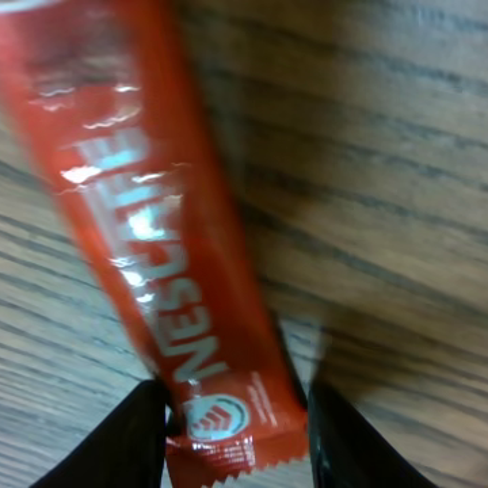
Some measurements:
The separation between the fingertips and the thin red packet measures 0.07 m.
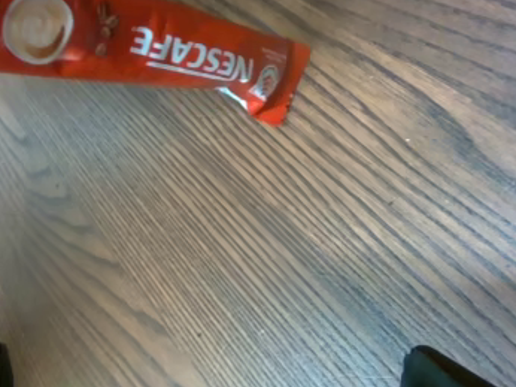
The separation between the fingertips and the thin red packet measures 0.09 m.
